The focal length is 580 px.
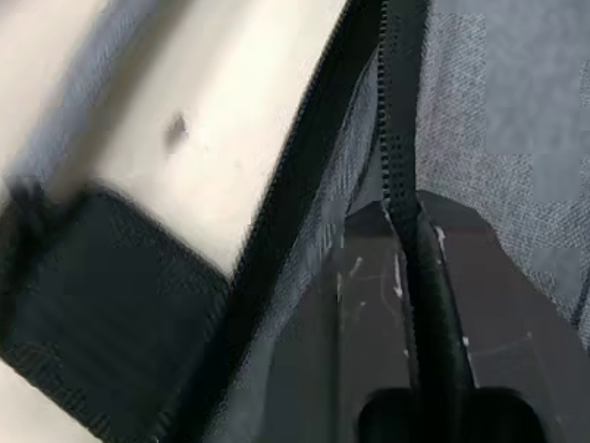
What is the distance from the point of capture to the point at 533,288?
6.7cm

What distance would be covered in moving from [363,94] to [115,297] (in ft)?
0.19

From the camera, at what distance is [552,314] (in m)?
0.06

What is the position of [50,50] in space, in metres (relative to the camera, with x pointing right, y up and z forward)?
(-0.054, 0.038, 0.130)

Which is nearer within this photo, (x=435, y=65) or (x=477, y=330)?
(x=477, y=330)

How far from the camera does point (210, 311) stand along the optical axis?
10.4cm

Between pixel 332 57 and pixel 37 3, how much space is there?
0.07 meters

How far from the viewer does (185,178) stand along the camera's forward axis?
122 millimetres

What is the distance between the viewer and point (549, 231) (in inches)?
3.93

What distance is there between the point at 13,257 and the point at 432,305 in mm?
77

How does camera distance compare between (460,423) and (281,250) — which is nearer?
(460,423)

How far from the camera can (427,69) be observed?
4.03 inches

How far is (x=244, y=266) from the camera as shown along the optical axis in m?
0.10

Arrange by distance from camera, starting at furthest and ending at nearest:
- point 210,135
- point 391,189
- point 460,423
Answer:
point 210,135 → point 391,189 → point 460,423

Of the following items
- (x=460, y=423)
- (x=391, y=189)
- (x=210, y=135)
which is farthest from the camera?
(x=210, y=135)

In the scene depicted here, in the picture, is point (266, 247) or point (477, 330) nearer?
point (477, 330)

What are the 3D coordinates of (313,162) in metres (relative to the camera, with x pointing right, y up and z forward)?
(0.004, 0.011, 0.108)

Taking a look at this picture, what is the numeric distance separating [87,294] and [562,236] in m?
0.09

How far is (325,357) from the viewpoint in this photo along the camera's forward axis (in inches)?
2.46

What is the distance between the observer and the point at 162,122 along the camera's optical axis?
12.5 cm

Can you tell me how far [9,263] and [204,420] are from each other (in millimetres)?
44

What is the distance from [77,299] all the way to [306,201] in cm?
4.4

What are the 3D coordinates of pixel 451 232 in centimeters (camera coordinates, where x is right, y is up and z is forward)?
(2.1, -0.1, 7.5)
